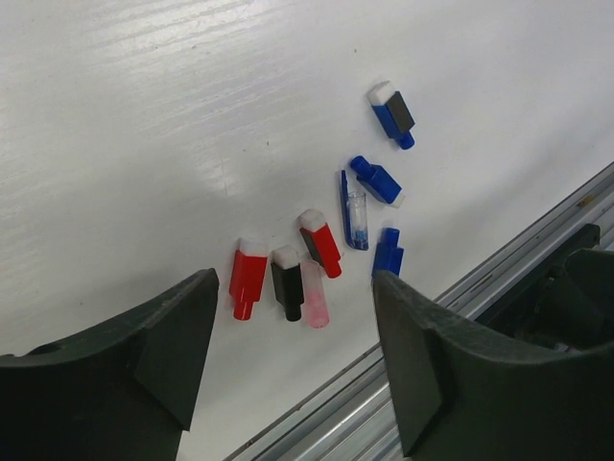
How far away does pixel (493, 399) sit from the point where this was shot? (in m)
Answer: 0.054m
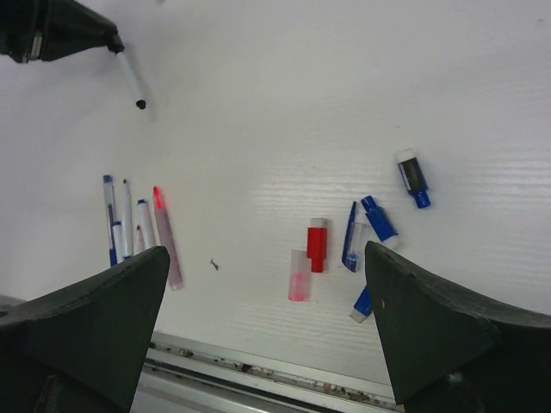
How far away does pixel (430, 86) sit from the point where this was shot? (in m)
Answer: 0.233m
